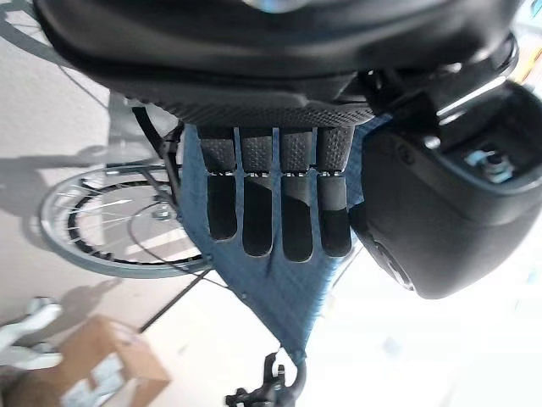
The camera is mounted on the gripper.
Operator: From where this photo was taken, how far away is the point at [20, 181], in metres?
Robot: 0.631 m
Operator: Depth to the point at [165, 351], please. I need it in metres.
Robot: 1.220 m
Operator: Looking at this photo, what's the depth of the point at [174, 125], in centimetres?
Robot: 84.0 cm
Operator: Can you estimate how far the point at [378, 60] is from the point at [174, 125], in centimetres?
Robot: 91.1 cm
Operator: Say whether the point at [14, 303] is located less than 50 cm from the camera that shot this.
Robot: no
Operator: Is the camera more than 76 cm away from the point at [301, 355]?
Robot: no
